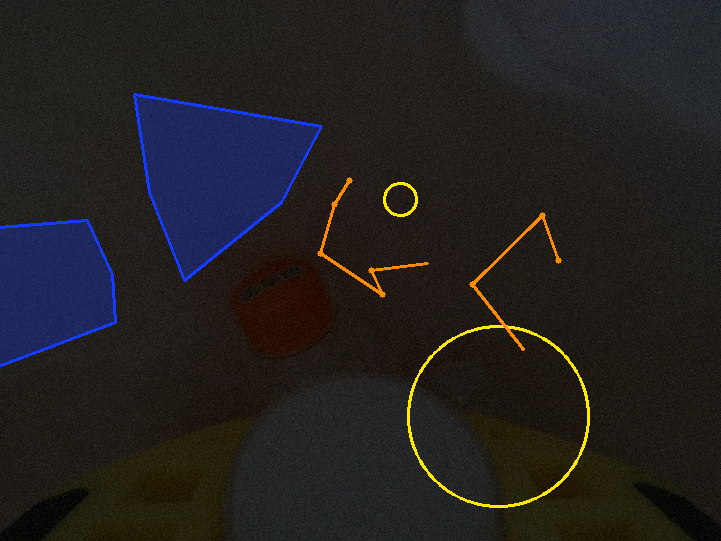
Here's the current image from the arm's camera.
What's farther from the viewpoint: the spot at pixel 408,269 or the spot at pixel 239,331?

spot at pixel 239,331

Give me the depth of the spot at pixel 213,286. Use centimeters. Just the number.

14.1

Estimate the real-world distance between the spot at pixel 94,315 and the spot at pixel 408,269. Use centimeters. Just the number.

9.1

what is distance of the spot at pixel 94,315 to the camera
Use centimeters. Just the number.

12.2

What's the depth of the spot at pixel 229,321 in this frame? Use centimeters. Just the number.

15.8

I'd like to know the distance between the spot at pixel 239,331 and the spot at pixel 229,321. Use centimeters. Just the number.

0.9

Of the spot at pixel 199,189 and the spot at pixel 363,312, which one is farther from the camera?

spot at pixel 363,312

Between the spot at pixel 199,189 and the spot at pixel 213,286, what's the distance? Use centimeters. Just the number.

4.5

